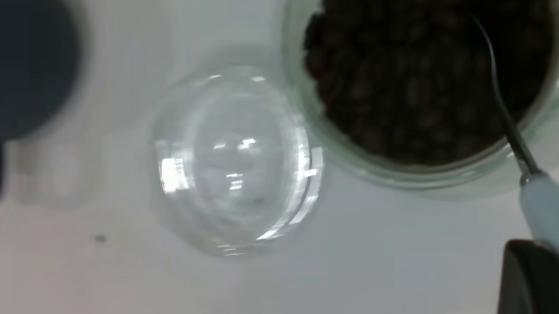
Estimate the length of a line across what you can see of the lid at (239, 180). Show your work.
Physical size ≈ 8.7 cm
Endpoints: (183, 81), (274, 240)
Size in pixels = sqrt((274 - 183)^2 + (240 - 81)^2) = 183 px
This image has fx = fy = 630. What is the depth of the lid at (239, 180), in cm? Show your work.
Distance = focal length * physical size / size in pixels = 630 * 8.7 / 183 = 30.0 cm
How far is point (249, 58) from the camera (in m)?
0.290
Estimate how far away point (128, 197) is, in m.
0.312
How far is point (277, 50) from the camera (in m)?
0.285
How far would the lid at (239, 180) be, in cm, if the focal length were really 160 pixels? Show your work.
Distance = focal length * physical size / size in pixels = 160 * 8.7 / 183 = 7.6 cm
